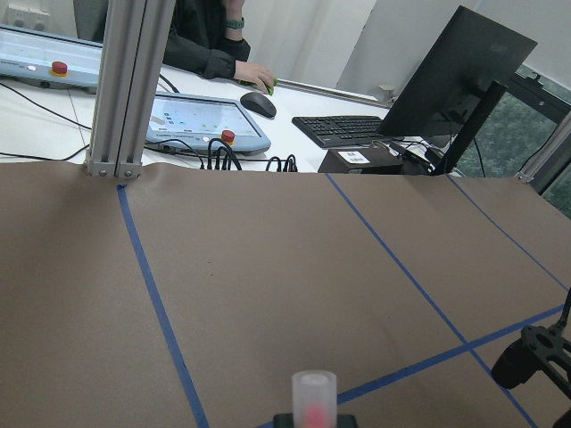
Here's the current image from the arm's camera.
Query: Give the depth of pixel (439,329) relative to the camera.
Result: 58.7 cm
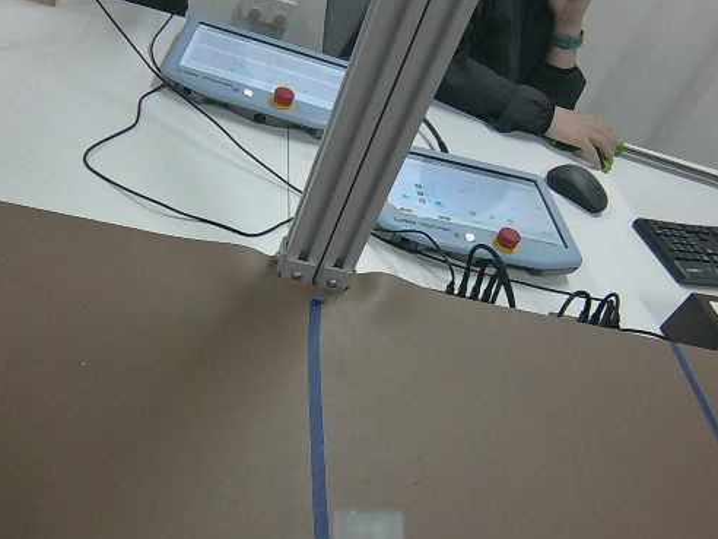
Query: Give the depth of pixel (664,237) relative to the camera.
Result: 110.5 cm
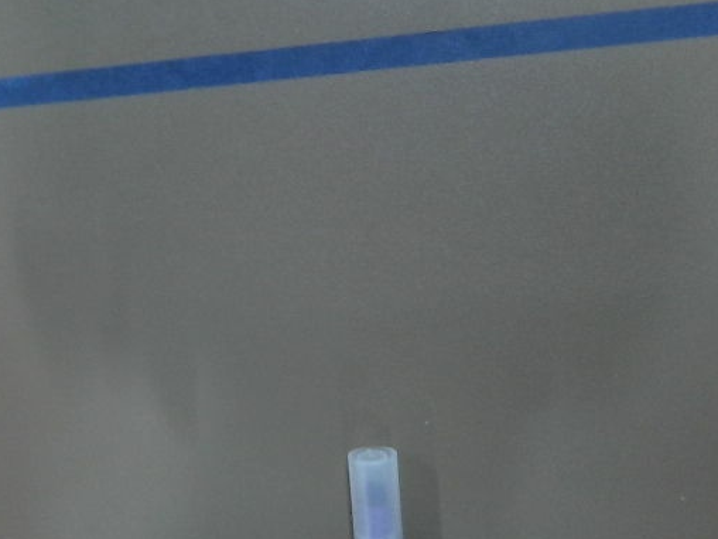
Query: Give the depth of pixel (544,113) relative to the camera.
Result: 20.2 cm
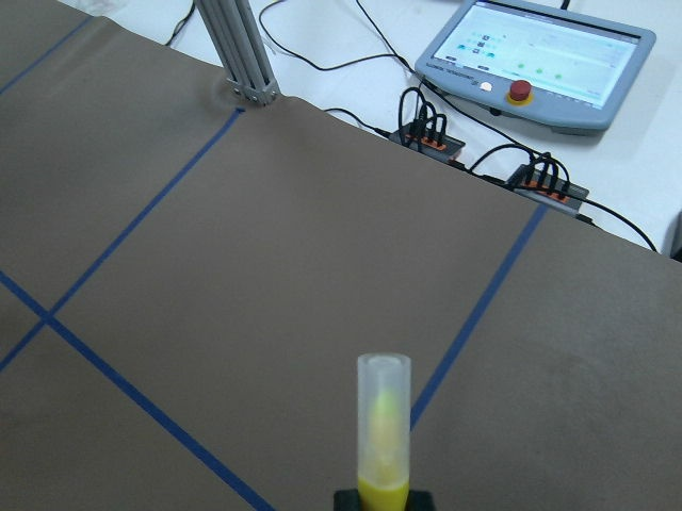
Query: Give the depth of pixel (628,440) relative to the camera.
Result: 40.6 cm
